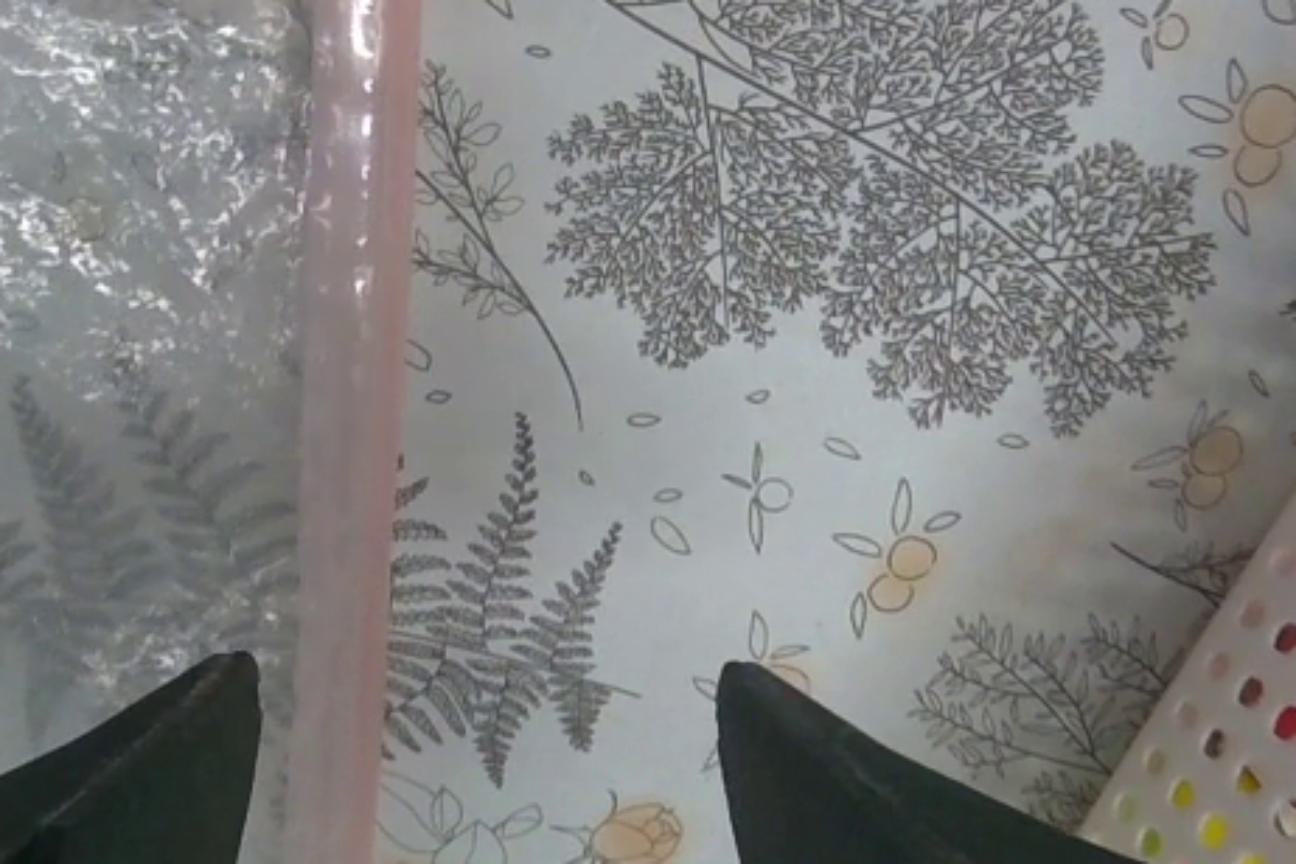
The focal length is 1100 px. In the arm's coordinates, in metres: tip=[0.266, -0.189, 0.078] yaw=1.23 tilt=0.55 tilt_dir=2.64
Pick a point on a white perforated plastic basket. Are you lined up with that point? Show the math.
White perforated plastic basket: at (1266, 775)
Going straight down, the gripper lands at: (455, 541)
Error right in the picture ≈ 0.131 m
Error up in the picture ≈ -0.027 m
Picture right, in the arm's axes = (cos(yaw), sin(yaw)) = (cos(1.23), sin(1.23)) = (0.334, 0.942)
Picture up, in the arm's axes = (-sin(yaw), cos(yaw)) = (-0.942, 0.334)
Move = error right × picture right + error up × picture up = 0.131 × (0.334, 0.942) + (-0.027) × (-0.942, 0.334) = (0.069, 0.114) m
Target = tip + move = (0.266, -0.189) + (0.069, 0.114) = (0.335, -0.075) m
Distance to move = √(0.069² + 0.114²) = 0.133 m
Lined up (within 0.02 m)? 0.133 ≥ 0.02, so no
